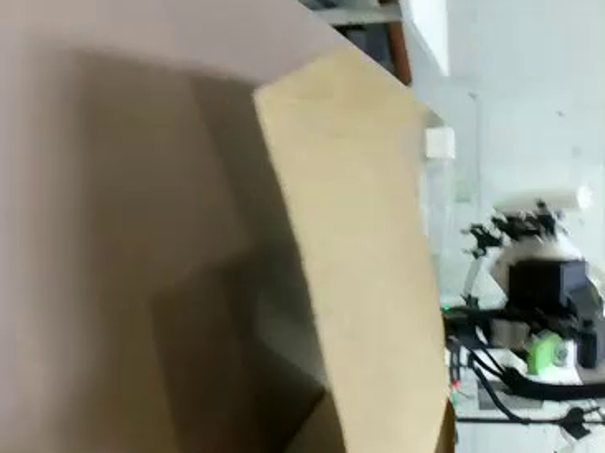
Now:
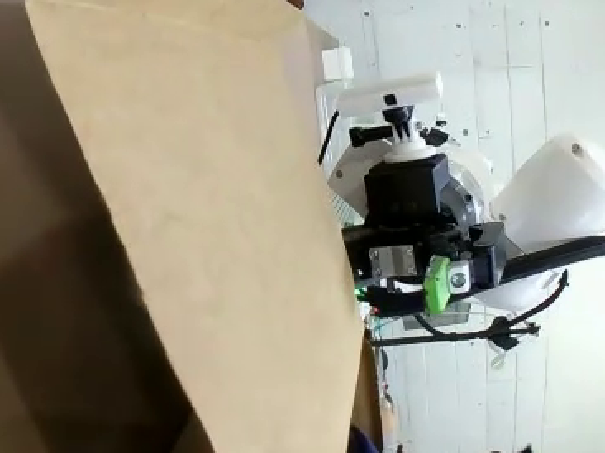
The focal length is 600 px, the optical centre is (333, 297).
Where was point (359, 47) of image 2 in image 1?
[462, 128]
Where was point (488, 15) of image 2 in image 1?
[590, 106]
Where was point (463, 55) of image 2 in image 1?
[563, 144]
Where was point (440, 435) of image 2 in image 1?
out of view
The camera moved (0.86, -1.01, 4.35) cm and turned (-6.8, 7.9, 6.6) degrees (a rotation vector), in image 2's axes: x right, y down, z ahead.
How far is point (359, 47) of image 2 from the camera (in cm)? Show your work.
Same point in image 1: (462, 128)
Lens distortion: too large to triangulate
Estimated depth ≈ 294.9 cm
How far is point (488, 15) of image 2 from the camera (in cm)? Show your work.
Same point in image 1: (590, 106)
Lens distortion: too large to triangulate
Estimated depth ≈ 280.9 cm
